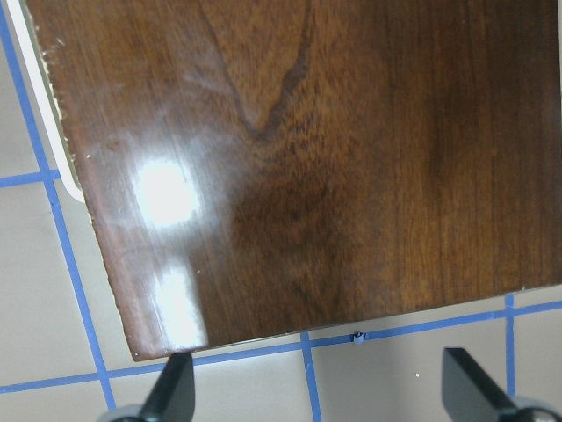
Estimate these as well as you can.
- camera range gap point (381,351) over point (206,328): 10 inches
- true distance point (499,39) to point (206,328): 9 inches
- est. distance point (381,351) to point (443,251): 11 inches
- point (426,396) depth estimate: 20 inches
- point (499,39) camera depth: 8 inches
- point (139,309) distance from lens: 9 inches
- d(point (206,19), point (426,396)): 19 inches
